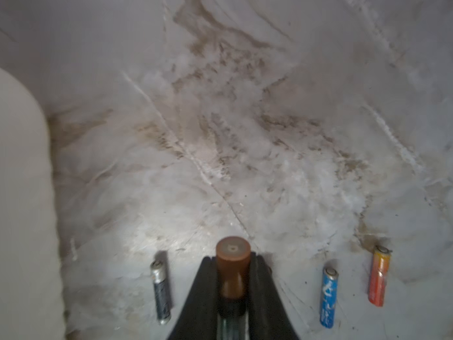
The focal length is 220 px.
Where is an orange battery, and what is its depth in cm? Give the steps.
Location: (380, 253)
Edges: (374, 304), (383, 246)
Apparent size = sqrt((383 - 374)^2 + (304 - 246)^2) = 59 px
Physical size: about 4.4 cm
Depth = focal length * physical size / apparent size = 220 * 4.4 / 59 = 16.4 cm
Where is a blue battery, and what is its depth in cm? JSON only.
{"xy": [331, 275], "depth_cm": 16.4}
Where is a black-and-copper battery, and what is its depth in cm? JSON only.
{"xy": [158, 268], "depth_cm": 15.4}
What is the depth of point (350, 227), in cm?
16.7
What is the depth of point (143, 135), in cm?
14.3
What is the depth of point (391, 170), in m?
0.16
